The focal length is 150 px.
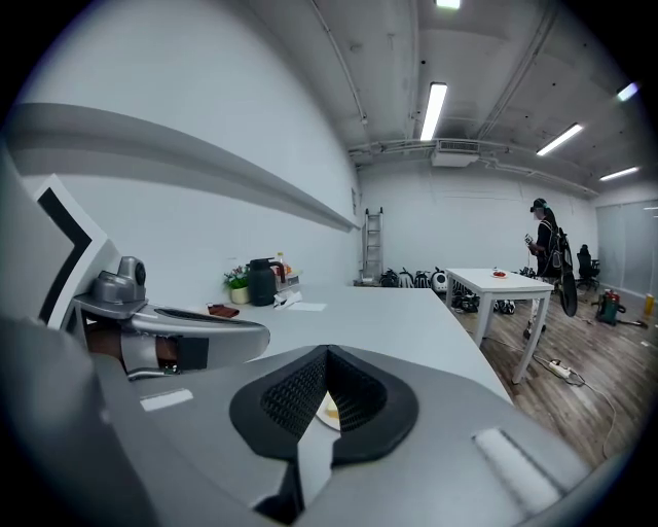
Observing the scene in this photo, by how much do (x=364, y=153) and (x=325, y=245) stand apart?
93.14 inches

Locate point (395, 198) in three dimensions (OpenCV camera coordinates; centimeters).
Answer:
(148.1, -149.2, 320.7)

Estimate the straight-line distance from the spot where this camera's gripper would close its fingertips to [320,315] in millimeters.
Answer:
472

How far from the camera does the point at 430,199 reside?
2.912m

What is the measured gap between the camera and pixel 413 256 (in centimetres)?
311.4

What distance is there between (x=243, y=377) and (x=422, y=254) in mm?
3610

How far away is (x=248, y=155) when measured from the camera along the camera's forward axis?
0.630 meters

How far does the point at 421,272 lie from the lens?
9.722 ft

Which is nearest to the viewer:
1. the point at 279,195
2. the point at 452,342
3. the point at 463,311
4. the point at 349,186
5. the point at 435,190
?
the point at 452,342

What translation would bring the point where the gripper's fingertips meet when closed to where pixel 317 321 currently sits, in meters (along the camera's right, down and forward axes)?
(-0.036, 0.143, 0.403)

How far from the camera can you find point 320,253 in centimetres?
175.5

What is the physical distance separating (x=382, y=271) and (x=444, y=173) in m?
2.683

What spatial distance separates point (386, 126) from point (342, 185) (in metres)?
1.486

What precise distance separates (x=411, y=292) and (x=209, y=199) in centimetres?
110.0

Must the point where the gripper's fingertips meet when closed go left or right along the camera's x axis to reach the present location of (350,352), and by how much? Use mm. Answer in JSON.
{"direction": "right", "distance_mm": 20}

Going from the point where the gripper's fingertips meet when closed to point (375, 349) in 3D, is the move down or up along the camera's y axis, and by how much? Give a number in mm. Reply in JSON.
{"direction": "down", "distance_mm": 153}

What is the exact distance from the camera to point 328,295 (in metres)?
0.793

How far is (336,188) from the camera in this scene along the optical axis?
193.0 centimetres

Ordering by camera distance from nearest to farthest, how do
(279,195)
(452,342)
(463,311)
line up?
(452,342), (279,195), (463,311)

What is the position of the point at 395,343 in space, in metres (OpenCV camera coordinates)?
(0.167, 0.202, 0.354)

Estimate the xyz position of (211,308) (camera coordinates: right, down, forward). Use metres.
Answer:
(-0.521, 0.194, 0.574)

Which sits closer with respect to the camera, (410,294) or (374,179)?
(410,294)

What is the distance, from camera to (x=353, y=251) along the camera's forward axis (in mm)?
3127

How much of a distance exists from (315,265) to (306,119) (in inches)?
58.09

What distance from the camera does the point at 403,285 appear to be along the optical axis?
273.1 cm

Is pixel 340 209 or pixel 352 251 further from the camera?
pixel 352 251
